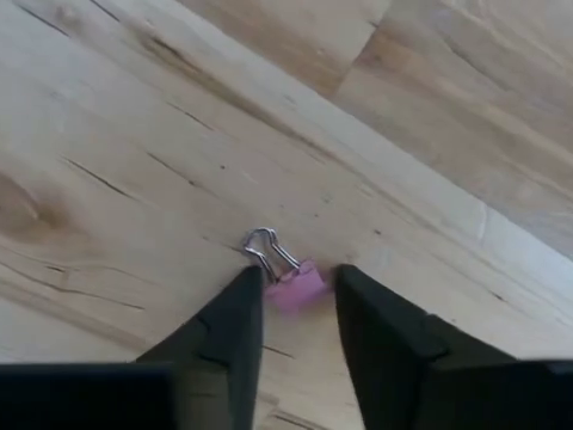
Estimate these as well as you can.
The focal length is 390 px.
**Question:** I want to know how far the point at (543, 276) is from the pink binder clip seen at (295, 288). Tell me briefly.
**Answer:** Estimated: 71 mm.

**Question:** I want to know how far the point at (26, 44) is from the point at (94, 223). Tell me briefly.
**Answer:** Estimated: 44 mm.

**Question:** I want to know how far the point at (534, 115) is from the point at (343, 155). Tell me briefly.
**Answer:** Estimated: 46 mm.

